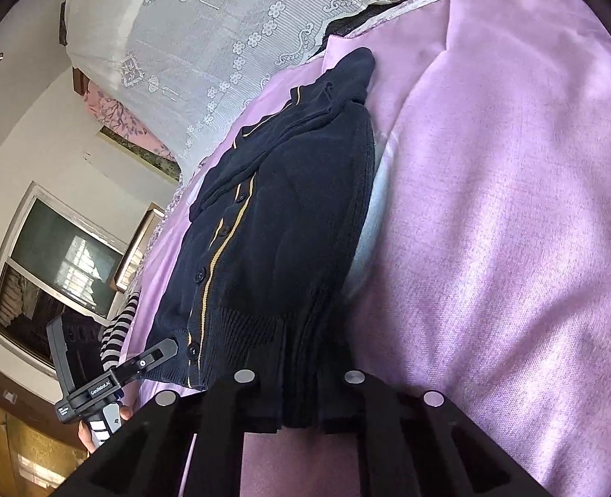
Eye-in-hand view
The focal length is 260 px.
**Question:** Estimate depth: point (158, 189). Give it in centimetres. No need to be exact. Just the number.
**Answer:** 158

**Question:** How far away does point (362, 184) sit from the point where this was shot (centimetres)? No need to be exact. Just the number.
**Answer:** 13

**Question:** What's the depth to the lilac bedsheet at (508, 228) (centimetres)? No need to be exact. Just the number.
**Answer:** 7

